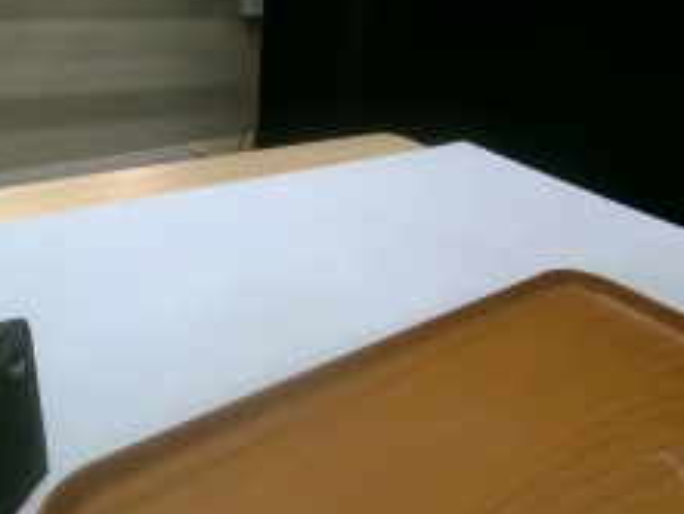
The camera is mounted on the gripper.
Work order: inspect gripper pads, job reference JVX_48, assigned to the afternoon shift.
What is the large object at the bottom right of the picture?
A brown wood-grain tray
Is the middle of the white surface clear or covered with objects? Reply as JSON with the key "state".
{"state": "clear"}
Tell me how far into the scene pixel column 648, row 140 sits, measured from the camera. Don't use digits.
One hundred nineteen centimetres.
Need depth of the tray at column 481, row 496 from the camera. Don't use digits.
Twenty-six centimetres.
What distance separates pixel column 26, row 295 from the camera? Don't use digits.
Thirty-four centimetres.
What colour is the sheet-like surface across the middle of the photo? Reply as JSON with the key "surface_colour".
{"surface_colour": "white"}
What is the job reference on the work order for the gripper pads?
JVX_48
